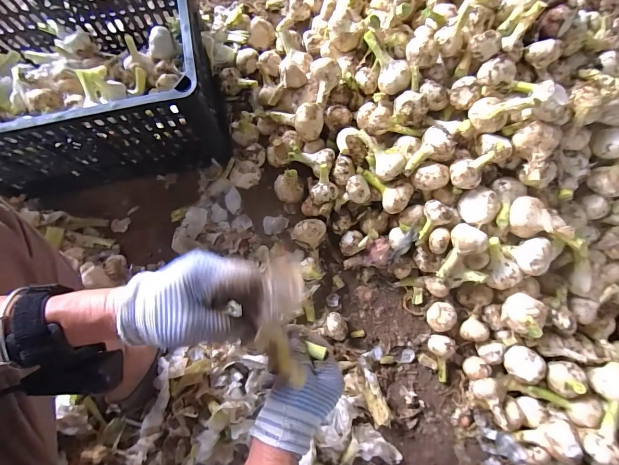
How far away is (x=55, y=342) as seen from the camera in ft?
0.790

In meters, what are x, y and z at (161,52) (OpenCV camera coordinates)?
(-0.285, -0.347, 0.633)

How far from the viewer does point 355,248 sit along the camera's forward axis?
0.614m

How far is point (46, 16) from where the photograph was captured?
58.9 centimetres

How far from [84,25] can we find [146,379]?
0.660 metres

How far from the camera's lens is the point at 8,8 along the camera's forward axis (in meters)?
0.561

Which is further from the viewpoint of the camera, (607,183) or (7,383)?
(607,183)

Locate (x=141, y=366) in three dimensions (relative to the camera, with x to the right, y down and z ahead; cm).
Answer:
(-26.2, 20.8, 51.2)

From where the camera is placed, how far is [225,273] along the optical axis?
9.89 inches

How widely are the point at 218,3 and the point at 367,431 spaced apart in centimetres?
94.5

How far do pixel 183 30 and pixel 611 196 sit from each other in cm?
71.8

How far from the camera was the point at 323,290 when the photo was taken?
63.6 centimetres

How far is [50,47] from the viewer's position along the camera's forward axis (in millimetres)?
649

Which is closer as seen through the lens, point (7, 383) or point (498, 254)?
point (7, 383)

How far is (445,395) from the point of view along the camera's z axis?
595 mm

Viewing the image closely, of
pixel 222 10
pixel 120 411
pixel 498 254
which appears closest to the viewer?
pixel 120 411

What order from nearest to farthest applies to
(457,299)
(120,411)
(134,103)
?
(134,103) → (120,411) → (457,299)

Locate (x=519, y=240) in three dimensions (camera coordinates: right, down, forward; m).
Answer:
(0.353, 0.014, 0.554)

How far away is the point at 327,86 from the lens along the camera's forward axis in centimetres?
61.8

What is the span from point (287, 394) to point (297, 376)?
35 mm

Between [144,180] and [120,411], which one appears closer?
[120,411]

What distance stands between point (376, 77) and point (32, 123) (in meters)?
0.541

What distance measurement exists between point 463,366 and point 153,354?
532 mm
